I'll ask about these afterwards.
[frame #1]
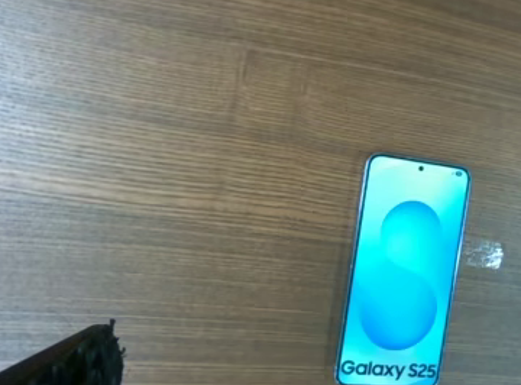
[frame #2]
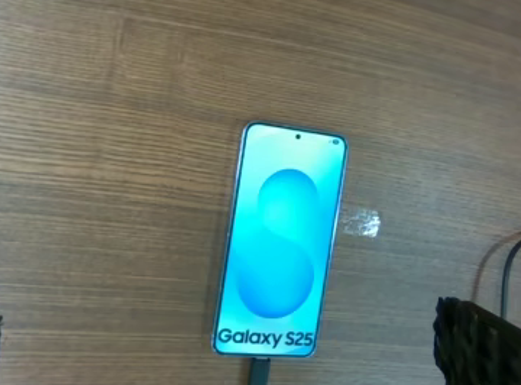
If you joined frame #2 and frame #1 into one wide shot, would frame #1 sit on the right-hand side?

No

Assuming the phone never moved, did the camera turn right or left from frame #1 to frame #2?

Right

